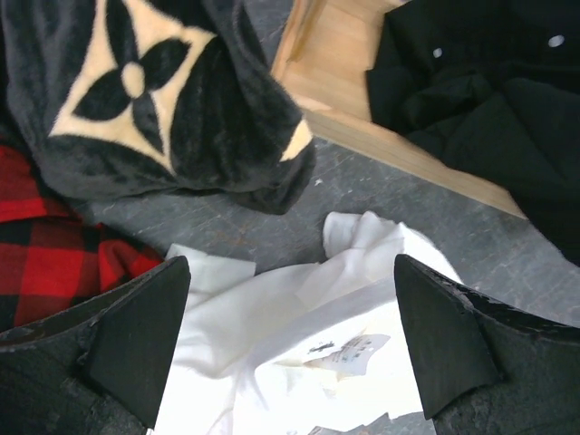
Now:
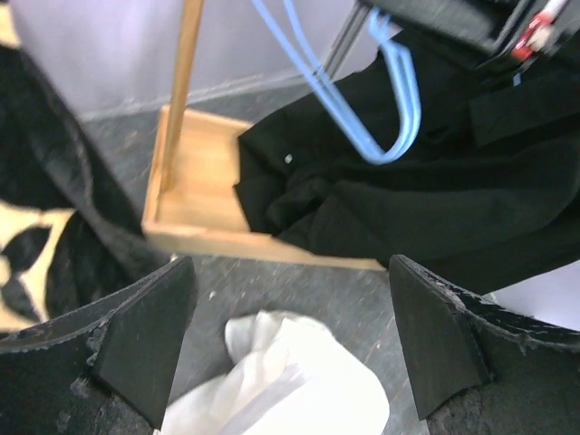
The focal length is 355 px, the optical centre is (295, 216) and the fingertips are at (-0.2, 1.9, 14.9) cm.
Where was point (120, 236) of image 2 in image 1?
[258, 72]
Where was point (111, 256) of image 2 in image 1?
[243, 96]
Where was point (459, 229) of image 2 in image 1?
out of view
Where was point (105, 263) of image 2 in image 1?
[234, 104]
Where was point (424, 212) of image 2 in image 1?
out of view
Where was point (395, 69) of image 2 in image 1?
out of view
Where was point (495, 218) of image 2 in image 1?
out of view
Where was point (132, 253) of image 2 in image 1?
[266, 97]
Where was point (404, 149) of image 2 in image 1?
out of view
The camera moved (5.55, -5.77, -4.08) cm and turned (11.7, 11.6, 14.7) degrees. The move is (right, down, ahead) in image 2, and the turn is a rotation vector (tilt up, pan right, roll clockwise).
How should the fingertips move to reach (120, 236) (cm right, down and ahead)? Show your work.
Match in image 1: (258, 72)
Lens distortion: small
Corrected for the turn = (258, 72) rotated by (-11.7, -11.6, -14.7) degrees = (161, 168)
Shift in y = 168 - 236 = -68 px
Pixels from centre = 168 - 216 = -48 px
Depth = (focal length * move down - pixels from centre * move ahead) / shift = (355 * (-5.77) - (-48) * (-4.08)) / (-68) = (-2048.35 - 195.84) / (-68) = -2244.19 / (-68) = 33.0 cm
Right of the camera ≈ -16.5 cm
Down from the camera ≈ 1.8 cm
From the fingertips = (right, down, depth) - fingertips = (-16.5, 1.8, 33.0) - (-0.2, 1.9, 14.9) = (-16.3, -0.1, 18.1) cm
Would the fingertips close on that exact spot? no
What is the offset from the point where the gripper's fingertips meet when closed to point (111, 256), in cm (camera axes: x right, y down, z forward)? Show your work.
Match in image 1: (243, 96)
Lens distortion: small
Corrected for the turn = (243, 96) rotated by (-11.7, -11.6, -14.7) degrees = (150, 194)
Shift in y = 194 - 256 = -62 px
Pixels from centre = 194 - 216 = -22 px
Depth = (focal length * move down - pixels from centre * move ahead) / shift = (355 * (-5.77) - (-22) * (-4.08)) / (-62) = (-2048.35 - 89.76) / (-62) = -2138.11 / (-62) = 34.5 cm
Right of the camera = (x - centre x) * depth / focal length = (111 - 295) * 34.5 / 355 = -17.9 cm
Down from the camera = (y - centre y) * depth / focal length = (256 - 216) * 34.5 / 355 = 3.9 cm
From the fingertips = (right, down, depth) - fingertips = (-17.9, 3.9, 34.5) - (-0.2, 1.9, 14.9) = (-17.7, 2.0, 19.6) cm
Would the fingertips close on that exact spot? no
